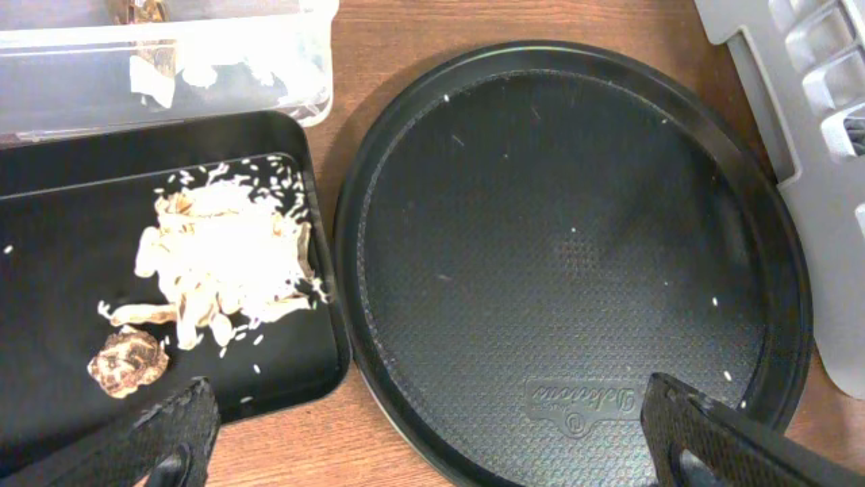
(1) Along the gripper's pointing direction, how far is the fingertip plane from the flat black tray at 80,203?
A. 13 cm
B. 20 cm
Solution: B.
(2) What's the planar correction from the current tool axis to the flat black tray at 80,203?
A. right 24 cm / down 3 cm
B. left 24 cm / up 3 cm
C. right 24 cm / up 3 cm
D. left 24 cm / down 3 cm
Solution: D.
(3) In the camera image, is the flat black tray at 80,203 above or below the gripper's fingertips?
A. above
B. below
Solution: A.
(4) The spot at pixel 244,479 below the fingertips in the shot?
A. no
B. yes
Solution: B.
